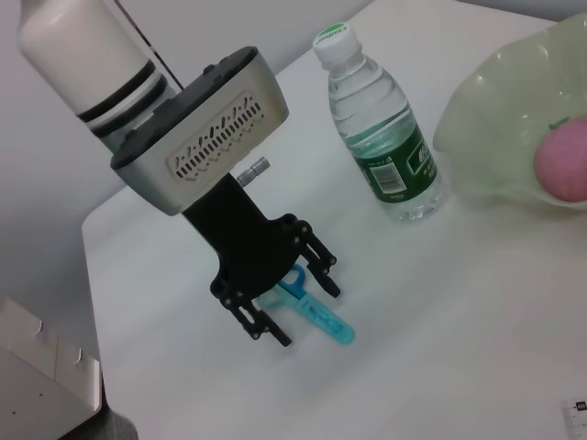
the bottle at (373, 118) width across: 5.7 cm
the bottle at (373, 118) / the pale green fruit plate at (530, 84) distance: 16.5 cm
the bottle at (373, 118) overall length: 17.7 cm
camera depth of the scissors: 49.4 cm
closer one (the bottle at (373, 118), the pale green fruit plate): The bottle
